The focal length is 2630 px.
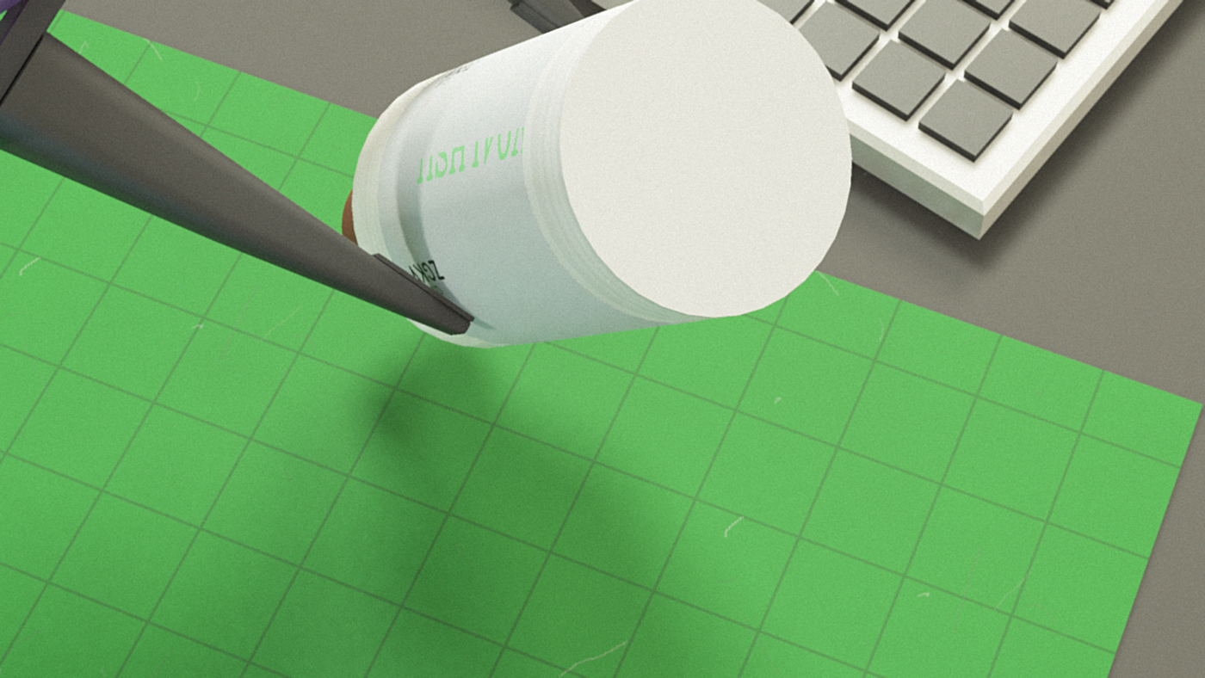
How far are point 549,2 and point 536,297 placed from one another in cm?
7.1

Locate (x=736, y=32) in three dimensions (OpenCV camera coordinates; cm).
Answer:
(2.4, -5.4, 46.3)

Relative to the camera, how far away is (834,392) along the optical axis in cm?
59.5

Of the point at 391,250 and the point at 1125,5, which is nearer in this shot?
the point at 391,250

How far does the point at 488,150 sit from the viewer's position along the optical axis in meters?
0.473

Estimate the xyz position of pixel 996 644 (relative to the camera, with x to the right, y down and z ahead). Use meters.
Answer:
(0.084, 0.065, 0.562)

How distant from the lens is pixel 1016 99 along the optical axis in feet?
2.025

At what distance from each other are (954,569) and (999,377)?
0.050 metres

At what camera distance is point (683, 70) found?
0.458m

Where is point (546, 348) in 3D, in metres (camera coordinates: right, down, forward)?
(-0.013, 0.002, 0.601)

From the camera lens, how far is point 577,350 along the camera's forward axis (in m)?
0.601

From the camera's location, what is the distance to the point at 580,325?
48.9 centimetres

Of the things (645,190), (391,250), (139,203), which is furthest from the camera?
(391,250)

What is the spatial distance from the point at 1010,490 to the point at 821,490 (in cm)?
4.2

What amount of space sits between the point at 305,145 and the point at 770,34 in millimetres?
193

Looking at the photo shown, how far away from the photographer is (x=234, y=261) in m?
0.614

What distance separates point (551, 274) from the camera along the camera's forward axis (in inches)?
18.43

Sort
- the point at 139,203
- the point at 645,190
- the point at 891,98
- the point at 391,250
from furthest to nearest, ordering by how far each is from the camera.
the point at 891,98 > the point at 391,250 > the point at 139,203 > the point at 645,190

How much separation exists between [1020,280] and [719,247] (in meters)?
0.170

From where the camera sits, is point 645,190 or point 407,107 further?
point 407,107

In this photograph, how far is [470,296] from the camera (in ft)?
1.650

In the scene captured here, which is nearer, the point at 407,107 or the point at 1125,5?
the point at 407,107
